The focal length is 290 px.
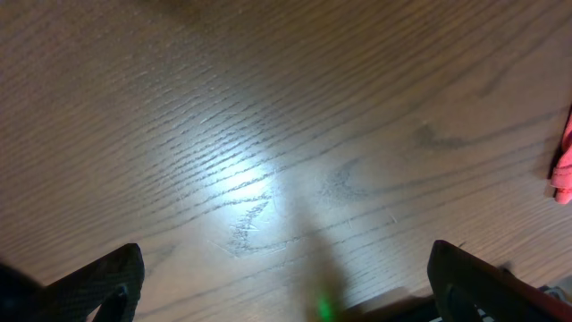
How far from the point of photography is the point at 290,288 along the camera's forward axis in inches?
10.76

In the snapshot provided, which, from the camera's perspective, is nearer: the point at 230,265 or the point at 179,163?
the point at 179,163

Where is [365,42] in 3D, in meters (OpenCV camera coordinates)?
(0.052, -0.073, 0.181)

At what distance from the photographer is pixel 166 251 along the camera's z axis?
0.235 m

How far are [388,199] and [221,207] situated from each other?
0.445 feet

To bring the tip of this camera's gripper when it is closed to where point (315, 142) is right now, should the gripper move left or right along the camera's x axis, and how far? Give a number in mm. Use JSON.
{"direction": "right", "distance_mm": 23}

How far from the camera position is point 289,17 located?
0.556ft

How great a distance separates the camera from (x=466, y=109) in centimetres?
21.2

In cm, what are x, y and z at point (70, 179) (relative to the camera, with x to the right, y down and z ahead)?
(-14.6, 1.3, 19.7)

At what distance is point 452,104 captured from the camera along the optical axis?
0.208 m

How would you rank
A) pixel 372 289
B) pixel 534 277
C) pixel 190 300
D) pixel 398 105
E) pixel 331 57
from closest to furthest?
pixel 331 57 → pixel 398 105 → pixel 190 300 → pixel 372 289 → pixel 534 277

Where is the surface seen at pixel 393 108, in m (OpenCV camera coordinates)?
(0.078, -0.036, 0.204)

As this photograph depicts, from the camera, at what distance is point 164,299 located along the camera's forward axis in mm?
259

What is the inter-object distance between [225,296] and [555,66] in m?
0.320

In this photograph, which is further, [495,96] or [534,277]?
[534,277]

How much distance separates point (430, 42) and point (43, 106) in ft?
0.803

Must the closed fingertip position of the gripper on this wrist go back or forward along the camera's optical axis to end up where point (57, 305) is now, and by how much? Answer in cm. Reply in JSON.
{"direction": "back", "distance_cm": 3.2}

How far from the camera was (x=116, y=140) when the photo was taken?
0.189m

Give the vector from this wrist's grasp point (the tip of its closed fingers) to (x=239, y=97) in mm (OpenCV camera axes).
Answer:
(-28, -75, 92)

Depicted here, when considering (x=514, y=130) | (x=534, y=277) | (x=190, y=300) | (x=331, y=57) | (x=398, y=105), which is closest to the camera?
(x=331, y=57)

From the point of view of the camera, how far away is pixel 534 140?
0.762ft

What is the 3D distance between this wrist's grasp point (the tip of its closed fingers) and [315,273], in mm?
190

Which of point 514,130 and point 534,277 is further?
point 534,277

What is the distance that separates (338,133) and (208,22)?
0.110 m

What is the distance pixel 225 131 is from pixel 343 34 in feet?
0.318

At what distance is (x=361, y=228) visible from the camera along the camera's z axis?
0.251 m

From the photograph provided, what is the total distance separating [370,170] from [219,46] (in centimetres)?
14.0
